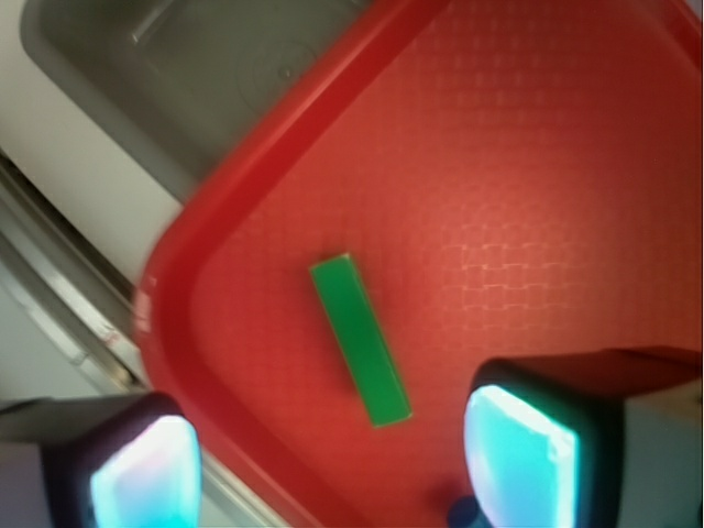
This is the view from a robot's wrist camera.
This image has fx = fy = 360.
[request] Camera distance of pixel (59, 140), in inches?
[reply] 7.0in.
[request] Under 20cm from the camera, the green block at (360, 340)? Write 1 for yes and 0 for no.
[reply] 1
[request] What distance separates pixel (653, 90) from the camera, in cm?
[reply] 14.8cm.
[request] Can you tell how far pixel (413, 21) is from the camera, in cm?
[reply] 14.8cm.
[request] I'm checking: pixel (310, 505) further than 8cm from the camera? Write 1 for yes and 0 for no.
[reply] 1
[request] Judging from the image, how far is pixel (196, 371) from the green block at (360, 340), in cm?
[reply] 7.7cm.
